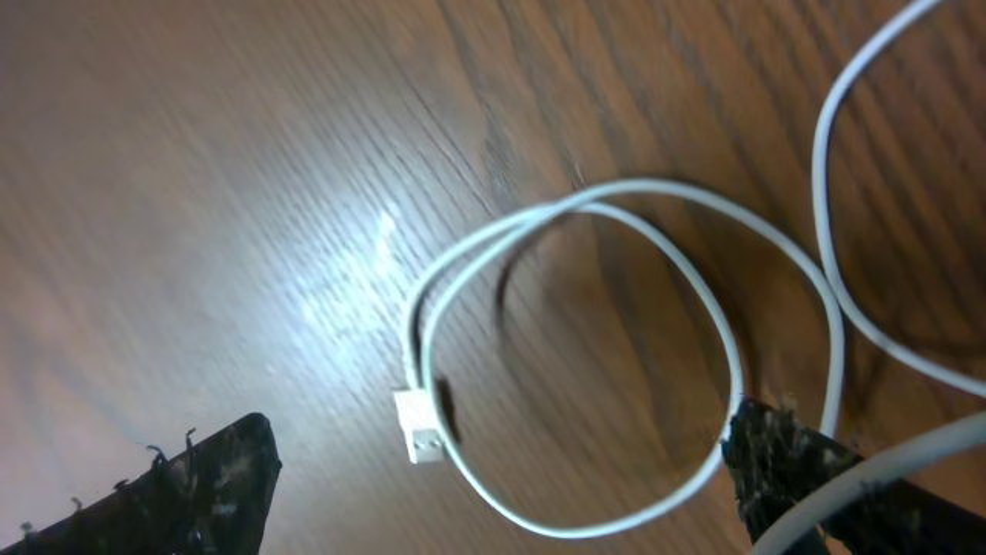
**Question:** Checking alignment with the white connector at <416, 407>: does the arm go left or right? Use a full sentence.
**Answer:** Relative to the gripper, the white connector at <416, 407> is on the left.

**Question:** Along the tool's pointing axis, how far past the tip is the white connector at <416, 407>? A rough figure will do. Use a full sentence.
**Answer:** Counting only the direction the gripper points, the white connector at <416, 407> is ahead of the jaw tips by 7 centimeters.

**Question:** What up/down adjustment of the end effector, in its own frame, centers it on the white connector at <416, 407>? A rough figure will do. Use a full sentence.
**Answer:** The TCP, moving up or down in the gripper's own frame to center on the white connector at <416, 407>, needs to go 4 centimeters down.

